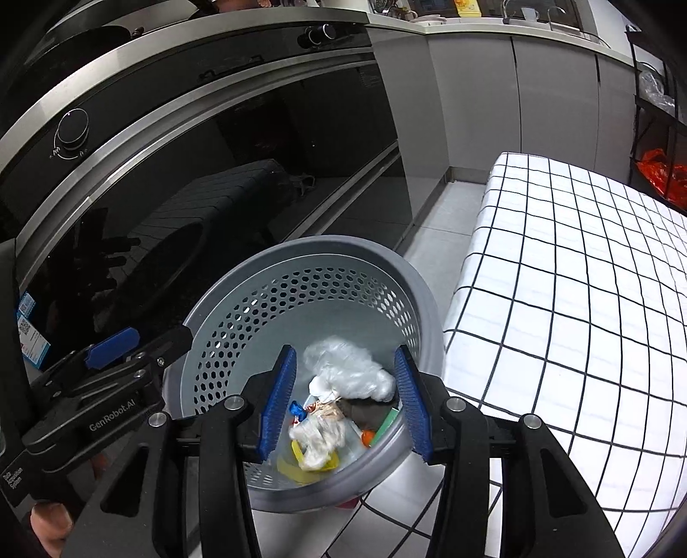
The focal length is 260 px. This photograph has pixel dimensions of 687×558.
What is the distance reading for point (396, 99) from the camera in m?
0.599

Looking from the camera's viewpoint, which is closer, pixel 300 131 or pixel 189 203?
pixel 189 203

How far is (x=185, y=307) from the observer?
0.321 meters

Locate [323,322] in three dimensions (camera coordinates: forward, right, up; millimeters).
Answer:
(364, -29, -40)

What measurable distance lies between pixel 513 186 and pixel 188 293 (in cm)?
47.8

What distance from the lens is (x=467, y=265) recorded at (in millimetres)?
233

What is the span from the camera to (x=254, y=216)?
380 millimetres

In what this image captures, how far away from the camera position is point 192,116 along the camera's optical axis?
24.4 cm

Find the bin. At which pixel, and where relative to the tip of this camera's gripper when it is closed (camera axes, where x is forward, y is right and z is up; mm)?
[318,249], offset (156, -30, 84)

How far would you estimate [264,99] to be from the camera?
12.38 inches

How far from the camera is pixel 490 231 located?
0.249 m

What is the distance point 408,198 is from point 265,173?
55.9cm

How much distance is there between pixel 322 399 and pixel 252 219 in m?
0.304

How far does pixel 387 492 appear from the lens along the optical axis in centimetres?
12.6

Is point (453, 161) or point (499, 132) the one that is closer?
point (499, 132)

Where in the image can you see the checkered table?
(580,266)

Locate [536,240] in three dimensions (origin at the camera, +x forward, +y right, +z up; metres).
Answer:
(0.223, 0.203, 0.056)

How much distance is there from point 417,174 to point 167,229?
0.799 meters

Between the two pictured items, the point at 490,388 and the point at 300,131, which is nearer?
the point at 490,388
